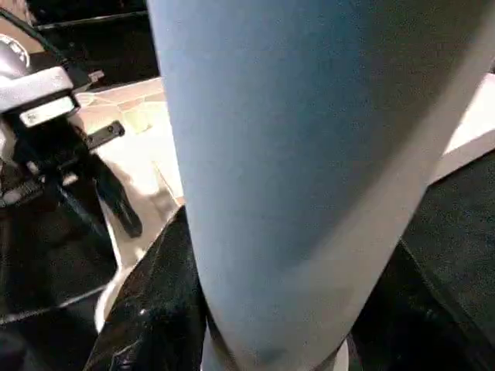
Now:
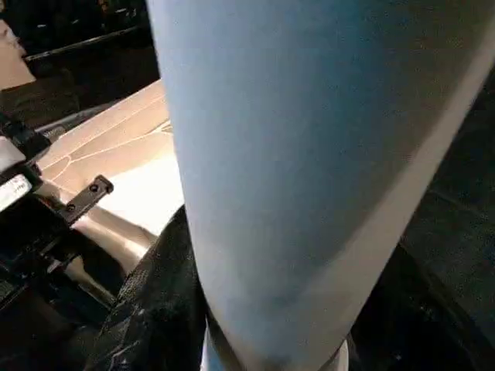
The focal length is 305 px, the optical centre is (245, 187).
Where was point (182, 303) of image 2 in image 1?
on the gripper
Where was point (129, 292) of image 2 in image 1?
on the gripper
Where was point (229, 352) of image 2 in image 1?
on the gripper
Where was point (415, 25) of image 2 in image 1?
on the gripper
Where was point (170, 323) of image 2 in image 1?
on the gripper
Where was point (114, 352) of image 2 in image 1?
on the gripper
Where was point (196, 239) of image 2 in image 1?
on the gripper
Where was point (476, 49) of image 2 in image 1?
on the gripper
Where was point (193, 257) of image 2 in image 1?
on the gripper
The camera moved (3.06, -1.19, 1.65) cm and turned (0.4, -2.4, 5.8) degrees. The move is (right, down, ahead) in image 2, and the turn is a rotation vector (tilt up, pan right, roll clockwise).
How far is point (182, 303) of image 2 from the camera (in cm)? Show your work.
In image 1: it moves with the camera, so can't triangulate
Depth by eye ~ 6.7 cm
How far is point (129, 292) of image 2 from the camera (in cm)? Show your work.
In image 1: it moves with the camera, so can't triangulate
Depth by eye ~ 6.6 cm
